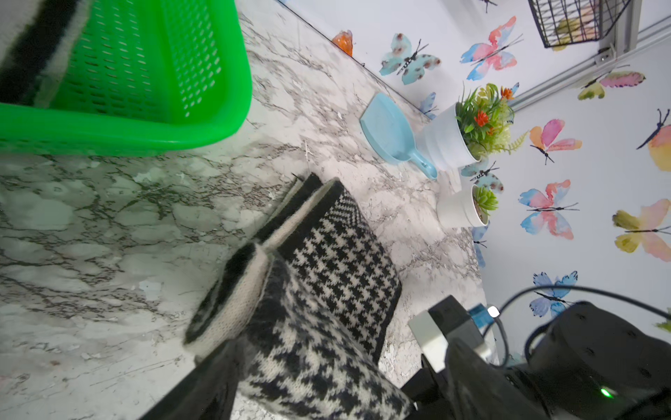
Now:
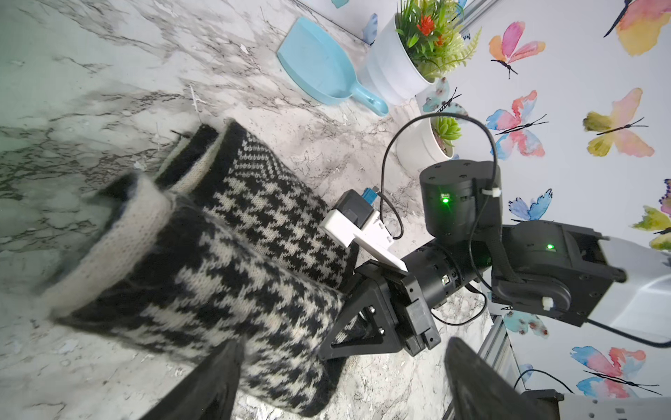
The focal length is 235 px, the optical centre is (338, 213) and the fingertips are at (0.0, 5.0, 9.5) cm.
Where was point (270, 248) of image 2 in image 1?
[340, 278]
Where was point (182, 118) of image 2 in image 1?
[298, 164]
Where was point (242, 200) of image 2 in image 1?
[329, 237]
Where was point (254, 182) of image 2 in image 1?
[340, 226]
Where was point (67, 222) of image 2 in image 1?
[231, 228]
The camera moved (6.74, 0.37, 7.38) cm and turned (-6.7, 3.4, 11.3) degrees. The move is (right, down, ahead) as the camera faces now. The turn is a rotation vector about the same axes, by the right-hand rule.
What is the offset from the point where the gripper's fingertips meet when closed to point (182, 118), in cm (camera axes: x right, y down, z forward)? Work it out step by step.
In image 1: (298, 164)
Lens distortion: small
Without the rotation = (298, 164) rotated by (6.7, -3.4, -11.3) degrees = (270, 145)
Parallax in x = 270 - 182 = 88 px
Pixels from centre = 270 - 338 = -68 px
Depth = (focal length × move right - pixels from centre × move ahead) / parallax = (235 × 6.74 - (-68) × 7.38) / 88 = (1583.9 - (-501.84)) / 88 = 2085.74 / 88 = 23.7 cm
Right of the camera ≈ -15.8 cm
Down from the camera ≈ -9.0 cm
From the fingertips = (right, down, depth) - fingertips = (-15.8, -9.0, 23.7) - (0.0, 5.0, 9.5) = (-15.8, -14.0, 14.2) cm
Between the fingers? no
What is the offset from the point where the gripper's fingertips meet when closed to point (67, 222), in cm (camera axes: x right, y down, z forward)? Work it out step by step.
In image 1: (231, 228)
Lens distortion: small
Without the rotation = (231, 228) rotated by (6.7, -3.4, -11.3) degrees = (217, 223)
Parallax in x = 217 - 67 = 150 px
Pixels from centre = 217 - 338 = -121 px
Depth = (focal length × move right - pixels from centre × move ahead) / parallax = (235 × 6.74 - (-121) × 7.38) / 150 = (1583.9 - (-892.98)) / 150 = 2476.88 / 150 = 16.5 cm
Right of the camera ≈ -19.1 cm
Down from the camera ≈ 0.5 cm
From the fingertips = (right, down, depth) - fingertips = (-19.1, 0.5, 16.5) - (0.0, 5.0, 9.5) = (-19.1, -4.5, 7.0) cm
Between the fingers? no
